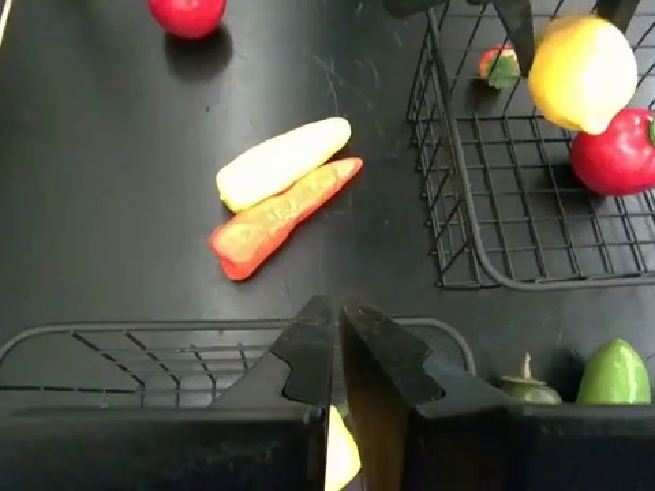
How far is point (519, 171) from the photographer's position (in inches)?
15.44

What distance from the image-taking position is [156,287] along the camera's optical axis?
0.329 m

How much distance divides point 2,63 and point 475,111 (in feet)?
1.418

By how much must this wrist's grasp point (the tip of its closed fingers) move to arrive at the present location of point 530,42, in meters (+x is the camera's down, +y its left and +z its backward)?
(-0.130, -0.108, -0.141)

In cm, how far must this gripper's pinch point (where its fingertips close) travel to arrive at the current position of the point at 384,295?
24.0

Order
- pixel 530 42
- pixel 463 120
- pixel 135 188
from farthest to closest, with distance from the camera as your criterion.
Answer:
1. pixel 463 120
2. pixel 135 188
3. pixel 530 42

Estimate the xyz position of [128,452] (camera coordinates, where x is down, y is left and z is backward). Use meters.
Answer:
(0.016, 0.016, -0.034)

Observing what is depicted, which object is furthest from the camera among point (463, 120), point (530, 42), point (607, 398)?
point (463, 120)

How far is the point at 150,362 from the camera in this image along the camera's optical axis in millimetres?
314

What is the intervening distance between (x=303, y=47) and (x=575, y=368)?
1.170ft

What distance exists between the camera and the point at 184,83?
39.2 centimetres

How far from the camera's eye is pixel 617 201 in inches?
15.39

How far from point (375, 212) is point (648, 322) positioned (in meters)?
0.229

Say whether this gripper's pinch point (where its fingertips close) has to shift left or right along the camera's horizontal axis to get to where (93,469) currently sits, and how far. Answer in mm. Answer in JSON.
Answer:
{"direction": "left", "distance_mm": 23}

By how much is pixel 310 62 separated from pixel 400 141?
0.375ft

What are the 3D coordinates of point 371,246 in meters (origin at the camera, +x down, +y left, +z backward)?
(0.000, -0.035, -0.358)

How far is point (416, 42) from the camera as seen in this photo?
43.3 cm

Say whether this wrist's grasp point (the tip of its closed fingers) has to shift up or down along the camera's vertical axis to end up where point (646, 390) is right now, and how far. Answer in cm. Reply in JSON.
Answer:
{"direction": "down", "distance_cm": 7.7}

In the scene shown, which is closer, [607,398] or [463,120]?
[607,398]

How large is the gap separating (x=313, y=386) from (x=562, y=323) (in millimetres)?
344

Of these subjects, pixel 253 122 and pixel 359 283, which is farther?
pixel 253 122

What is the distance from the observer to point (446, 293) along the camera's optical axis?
0.351 m

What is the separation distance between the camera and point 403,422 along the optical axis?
0.063 meters

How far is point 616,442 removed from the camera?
0.037 meters

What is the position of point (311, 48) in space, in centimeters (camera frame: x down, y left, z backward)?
(-18.7, 1.5, -41.8)

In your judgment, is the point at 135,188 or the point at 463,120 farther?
the point at 463,120

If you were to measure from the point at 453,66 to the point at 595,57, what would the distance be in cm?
20.4
